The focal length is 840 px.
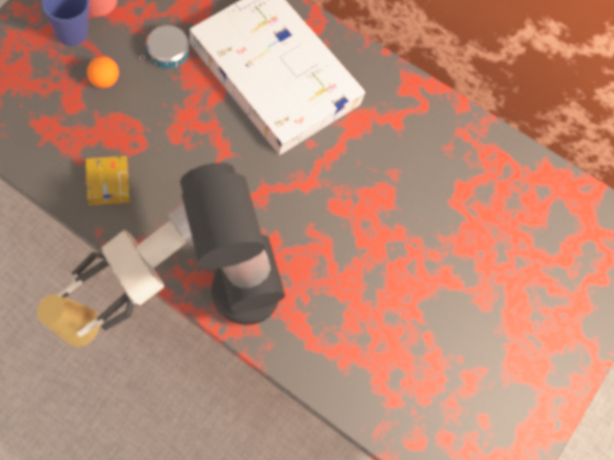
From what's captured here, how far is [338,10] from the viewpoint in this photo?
207.7 centimetres

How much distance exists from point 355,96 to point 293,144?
14.9 cm

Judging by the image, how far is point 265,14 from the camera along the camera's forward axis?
1668 mm

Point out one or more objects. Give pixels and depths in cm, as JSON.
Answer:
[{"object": "can", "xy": [166, 47], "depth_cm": 162.7}, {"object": "cup", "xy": [68, 7], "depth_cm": 162.2}]

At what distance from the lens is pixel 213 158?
159.3cm

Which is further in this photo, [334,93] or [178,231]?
[334,93]

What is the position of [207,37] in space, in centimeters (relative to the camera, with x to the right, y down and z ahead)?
(-19.3, -37.8, 163.1)

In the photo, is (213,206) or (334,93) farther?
(334,93)

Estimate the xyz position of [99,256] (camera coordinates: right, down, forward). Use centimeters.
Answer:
(-34.5, 4.5, 137.5)

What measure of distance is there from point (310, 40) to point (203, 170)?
46.7cm

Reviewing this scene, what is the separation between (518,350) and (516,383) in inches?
2.29

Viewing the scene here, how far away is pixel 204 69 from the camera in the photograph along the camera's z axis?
1.661 m

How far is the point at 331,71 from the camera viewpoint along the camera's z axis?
1.641m

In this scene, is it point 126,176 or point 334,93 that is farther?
point 334,93

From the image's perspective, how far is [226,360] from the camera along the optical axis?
2326 millimetres

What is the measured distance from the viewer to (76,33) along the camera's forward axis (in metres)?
1.593

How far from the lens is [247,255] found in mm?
1145

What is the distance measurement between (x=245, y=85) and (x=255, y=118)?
6.7cm
